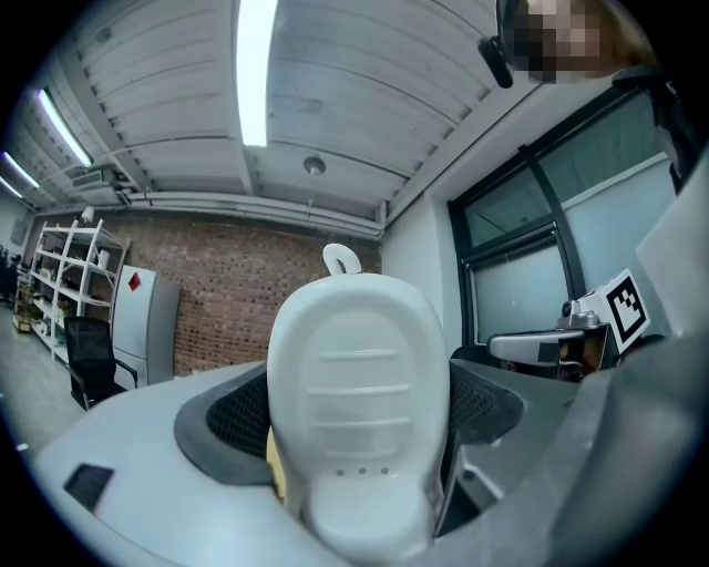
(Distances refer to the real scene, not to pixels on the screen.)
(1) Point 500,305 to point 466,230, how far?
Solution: About 3 feet.
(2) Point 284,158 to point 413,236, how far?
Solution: About 5 feet.
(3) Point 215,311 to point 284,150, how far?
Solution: About 6 feet.
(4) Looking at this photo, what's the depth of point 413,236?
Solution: About 6 feet.
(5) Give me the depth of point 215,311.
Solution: About 5 feet.
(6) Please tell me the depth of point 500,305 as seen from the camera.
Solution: About 4 feet.
